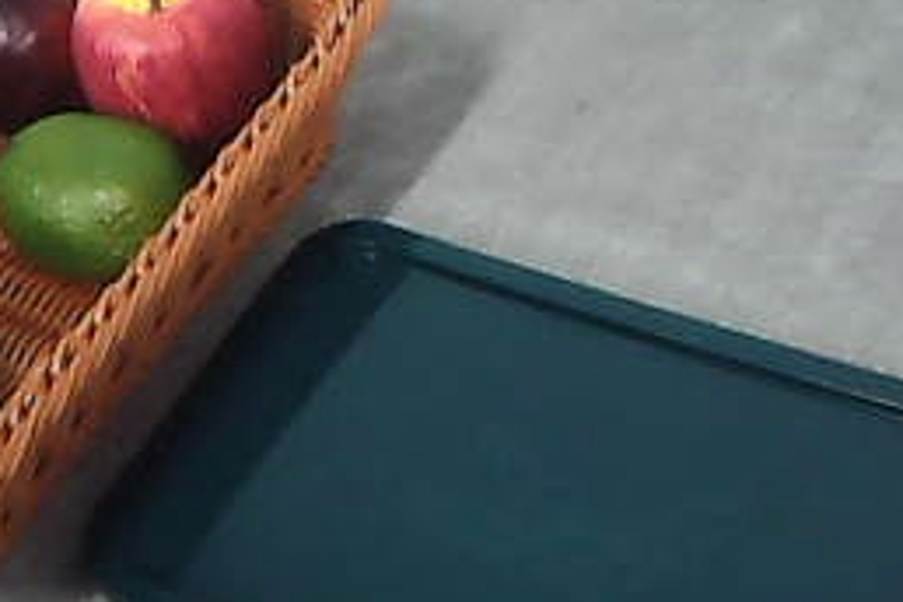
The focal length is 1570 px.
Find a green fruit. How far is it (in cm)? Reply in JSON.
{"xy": [89, 187], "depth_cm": 51.2}
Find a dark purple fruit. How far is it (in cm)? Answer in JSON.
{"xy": [12, 33], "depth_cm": 56.0}
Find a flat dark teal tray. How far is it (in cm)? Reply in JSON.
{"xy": [628, 582], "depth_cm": 43.7}
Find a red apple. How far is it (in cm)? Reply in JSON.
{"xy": [173, 33], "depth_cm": 52.2}
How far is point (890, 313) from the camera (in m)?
0.471
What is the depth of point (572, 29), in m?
0.581
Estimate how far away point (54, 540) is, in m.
0.507
